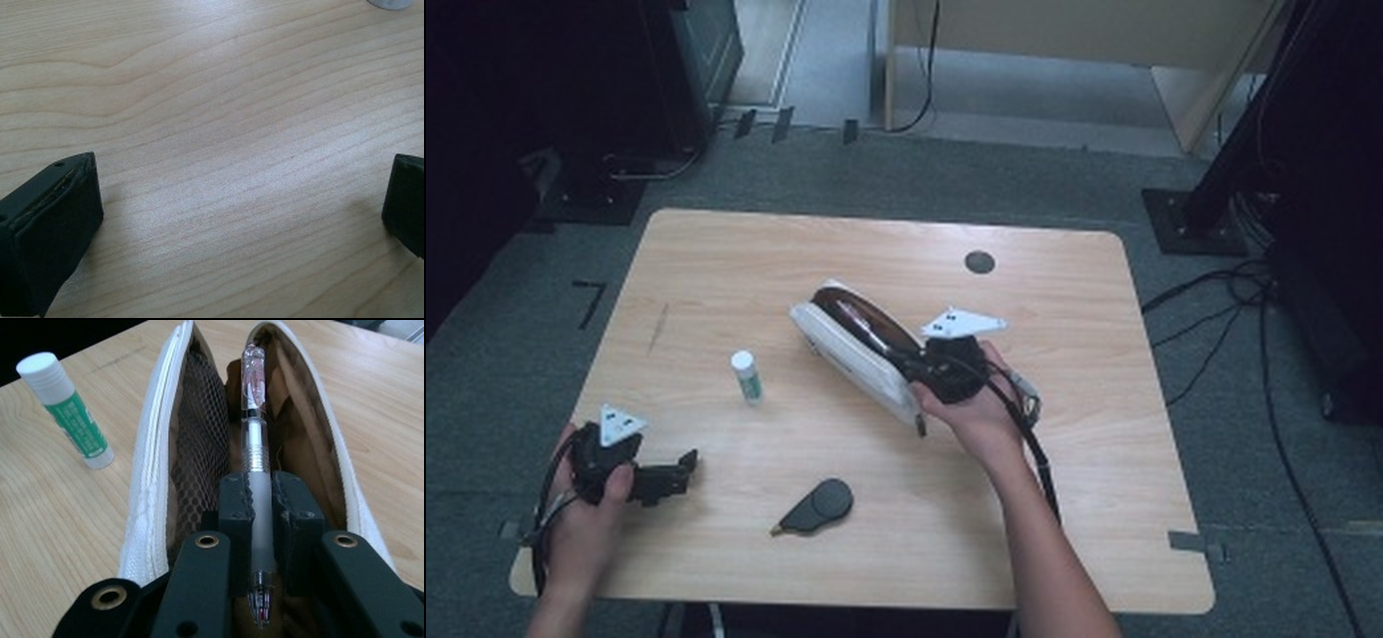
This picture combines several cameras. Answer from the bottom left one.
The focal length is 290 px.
The white glue stick at [66, 410] — how wide is it in reality? Use mm. Roughly is fine.
Roughly 24 millimeters

Which of the white glue stick at [66, 410] or the white pencil case at [154, 465] is the shorter distance from the camera?
The white pencil case

Need to know how long the white glue stick at [66, 410] is before moving on. Use mm. Roughly is fine.
Roughly 96 millimeters

